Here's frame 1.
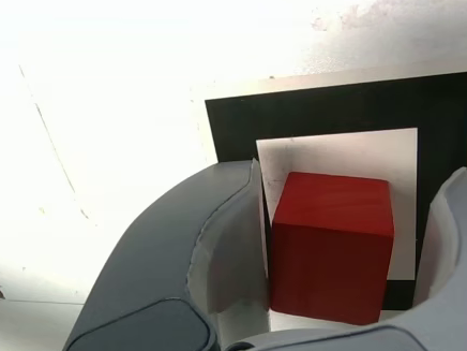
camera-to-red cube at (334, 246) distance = 13.2 centimetres
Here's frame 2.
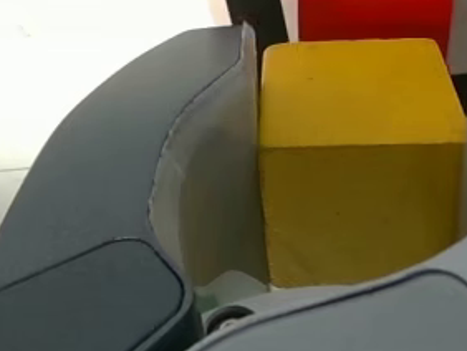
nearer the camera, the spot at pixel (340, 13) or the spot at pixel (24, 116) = the spot at pixel (340, 13)
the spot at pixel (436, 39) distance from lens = 16.4 centimetres
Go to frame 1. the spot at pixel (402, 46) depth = 14.2 centimetres
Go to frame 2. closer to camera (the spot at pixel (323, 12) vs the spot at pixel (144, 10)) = the spot at pixel (323, 12)
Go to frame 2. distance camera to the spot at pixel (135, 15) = 21.9 centimetres
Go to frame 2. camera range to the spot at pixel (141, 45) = 22.6 centimetres
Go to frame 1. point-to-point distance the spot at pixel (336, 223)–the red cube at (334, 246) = 0.7 centimetres
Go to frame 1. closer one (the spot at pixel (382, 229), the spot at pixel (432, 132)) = the spot at pixel (382, 229)
